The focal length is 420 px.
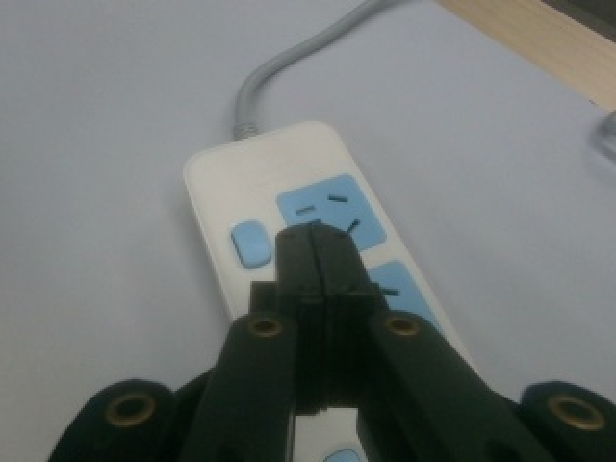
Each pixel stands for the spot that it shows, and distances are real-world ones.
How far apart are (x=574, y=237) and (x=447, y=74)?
0.115 meters

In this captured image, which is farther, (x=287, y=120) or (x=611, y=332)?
(x=287, y=120)

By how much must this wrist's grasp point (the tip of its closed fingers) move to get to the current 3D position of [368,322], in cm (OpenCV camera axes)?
(1.1, 1.0, -3.8)

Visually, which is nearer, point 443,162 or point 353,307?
point 353,307

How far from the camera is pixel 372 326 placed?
73 mm

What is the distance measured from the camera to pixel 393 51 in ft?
0.856

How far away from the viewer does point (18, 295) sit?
16.6cm

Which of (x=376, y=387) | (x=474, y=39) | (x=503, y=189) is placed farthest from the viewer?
(x=474, y=39)

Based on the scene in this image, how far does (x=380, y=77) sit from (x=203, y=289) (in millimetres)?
161

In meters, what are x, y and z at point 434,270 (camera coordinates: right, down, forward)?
(0.056, 0.018, 0.193)

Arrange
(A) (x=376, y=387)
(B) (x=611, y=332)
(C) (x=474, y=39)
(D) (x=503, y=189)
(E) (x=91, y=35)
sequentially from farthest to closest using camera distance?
(C) (x=474, y=39), (E) (x=91, y=35), (D) (x=503, y=189), (B) (x=611, y=332), (A) (x=376, y=387)

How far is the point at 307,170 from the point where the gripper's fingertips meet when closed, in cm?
7.0

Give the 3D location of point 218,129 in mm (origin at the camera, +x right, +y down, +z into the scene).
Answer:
(-47, -53, 218)

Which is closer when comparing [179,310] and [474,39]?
[179,310]

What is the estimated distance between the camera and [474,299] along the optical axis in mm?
188

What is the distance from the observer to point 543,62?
0.302 m

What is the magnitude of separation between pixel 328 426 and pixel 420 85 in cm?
19.6

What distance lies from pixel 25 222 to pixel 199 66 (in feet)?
0.416

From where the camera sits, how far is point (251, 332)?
2.75 inches

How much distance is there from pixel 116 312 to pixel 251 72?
153 mm

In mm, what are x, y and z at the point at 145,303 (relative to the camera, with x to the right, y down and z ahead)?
(-69, 30, 171)

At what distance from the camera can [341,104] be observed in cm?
23.6

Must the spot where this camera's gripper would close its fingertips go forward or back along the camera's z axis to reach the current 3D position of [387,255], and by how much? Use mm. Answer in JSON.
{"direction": "forward", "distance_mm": 47}

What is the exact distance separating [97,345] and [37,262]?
0.049 meters

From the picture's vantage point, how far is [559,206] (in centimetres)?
21.7

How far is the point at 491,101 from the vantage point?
0.248 meters

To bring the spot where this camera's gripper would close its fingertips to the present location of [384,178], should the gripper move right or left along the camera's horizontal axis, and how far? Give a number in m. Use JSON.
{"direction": "right", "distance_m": 0.039}
